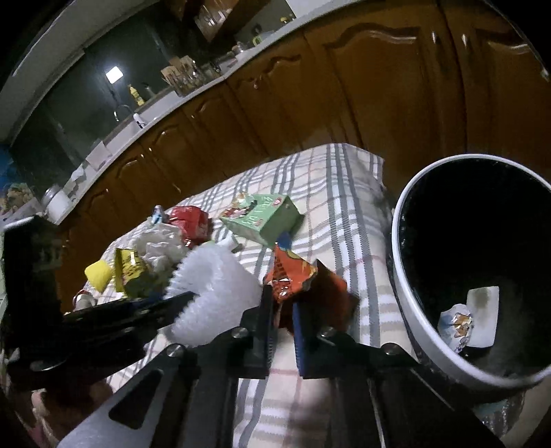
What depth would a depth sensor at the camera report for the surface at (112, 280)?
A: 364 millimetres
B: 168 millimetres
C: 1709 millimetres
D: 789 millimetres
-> A
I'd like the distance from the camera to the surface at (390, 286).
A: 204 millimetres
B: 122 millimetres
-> B
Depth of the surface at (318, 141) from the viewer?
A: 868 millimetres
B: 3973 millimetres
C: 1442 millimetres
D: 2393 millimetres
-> A
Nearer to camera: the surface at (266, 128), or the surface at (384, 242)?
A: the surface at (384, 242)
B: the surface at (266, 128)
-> A
